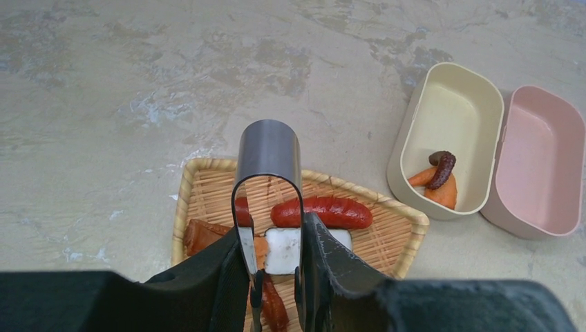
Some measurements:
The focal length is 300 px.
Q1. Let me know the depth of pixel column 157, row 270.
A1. about 27.7 centimeters

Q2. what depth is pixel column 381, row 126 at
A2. about 36.8 centimeters

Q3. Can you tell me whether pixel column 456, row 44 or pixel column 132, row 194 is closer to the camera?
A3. pixel column 132, row 194

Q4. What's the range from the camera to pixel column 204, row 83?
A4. about 35.2 centimeters

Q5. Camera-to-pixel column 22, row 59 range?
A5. about 32.9 centimeters

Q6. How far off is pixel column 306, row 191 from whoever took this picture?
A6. about 29.5 centimeters

